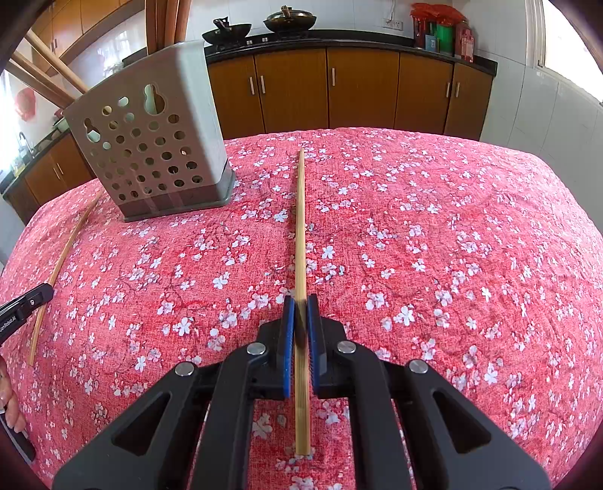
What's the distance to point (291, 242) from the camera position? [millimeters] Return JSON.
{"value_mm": 164}
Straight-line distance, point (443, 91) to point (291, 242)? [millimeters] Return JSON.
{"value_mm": 1571}
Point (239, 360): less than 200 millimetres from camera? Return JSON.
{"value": true}
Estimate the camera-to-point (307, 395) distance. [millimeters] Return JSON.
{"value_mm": 96}
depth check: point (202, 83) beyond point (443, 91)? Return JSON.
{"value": false}
